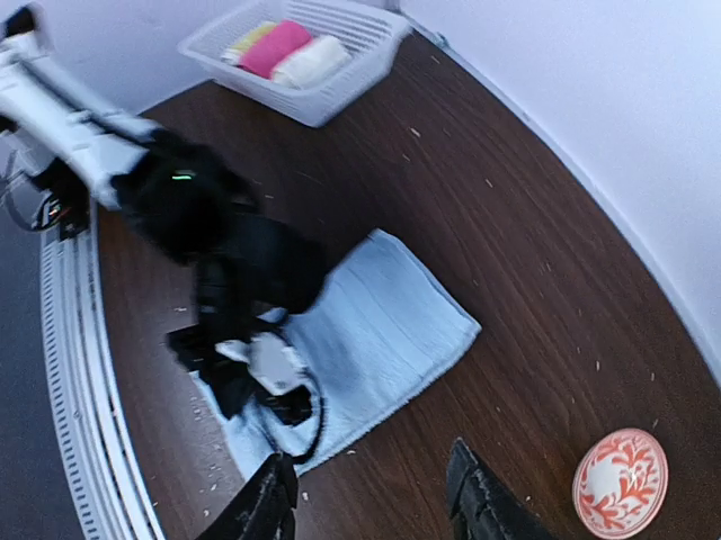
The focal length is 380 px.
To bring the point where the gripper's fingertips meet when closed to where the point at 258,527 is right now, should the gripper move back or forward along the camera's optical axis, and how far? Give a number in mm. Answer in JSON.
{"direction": "back", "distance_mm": 32}

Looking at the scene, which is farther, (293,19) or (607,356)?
(293,19)

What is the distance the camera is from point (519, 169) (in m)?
0.518

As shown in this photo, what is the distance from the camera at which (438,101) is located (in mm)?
589

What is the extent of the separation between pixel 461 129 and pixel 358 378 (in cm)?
40.2

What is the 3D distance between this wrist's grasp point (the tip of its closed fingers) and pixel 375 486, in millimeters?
305

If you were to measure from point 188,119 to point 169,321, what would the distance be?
0.382 meters

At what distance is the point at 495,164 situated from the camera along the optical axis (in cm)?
52.3

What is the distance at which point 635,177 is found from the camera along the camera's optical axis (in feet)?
1.402

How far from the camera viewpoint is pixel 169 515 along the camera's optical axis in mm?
329

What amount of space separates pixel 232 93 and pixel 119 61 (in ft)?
0.890

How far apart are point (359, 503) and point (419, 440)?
91mm

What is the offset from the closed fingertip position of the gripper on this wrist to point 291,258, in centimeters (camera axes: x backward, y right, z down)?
(-17.2, -5.4, -6.1)

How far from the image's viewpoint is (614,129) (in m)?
0.429

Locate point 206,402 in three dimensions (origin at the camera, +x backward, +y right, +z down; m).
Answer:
(-0.391, -0.181, 0.153)

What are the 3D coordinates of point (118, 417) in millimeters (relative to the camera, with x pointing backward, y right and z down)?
(-379, -306, 186)

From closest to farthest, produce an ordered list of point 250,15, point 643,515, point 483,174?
point 643,515 < point 483,174 < point 250,15

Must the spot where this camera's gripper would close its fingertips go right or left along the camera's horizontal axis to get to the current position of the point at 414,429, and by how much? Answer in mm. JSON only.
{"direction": "right", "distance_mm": 48}

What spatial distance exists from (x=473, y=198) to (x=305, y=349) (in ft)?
0.960

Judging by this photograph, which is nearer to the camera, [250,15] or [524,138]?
[524,138]

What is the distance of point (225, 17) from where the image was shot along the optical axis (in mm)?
586

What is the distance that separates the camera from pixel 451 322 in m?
0.414

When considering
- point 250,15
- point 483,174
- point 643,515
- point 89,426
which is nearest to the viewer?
point 643,515

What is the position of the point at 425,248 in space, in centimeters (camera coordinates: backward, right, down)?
(-46.6, 7.2, -2.4)

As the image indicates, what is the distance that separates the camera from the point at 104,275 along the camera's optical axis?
0.470 metres

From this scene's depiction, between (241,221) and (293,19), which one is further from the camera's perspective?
(293,19)

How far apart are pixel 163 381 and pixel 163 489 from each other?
0.131 m
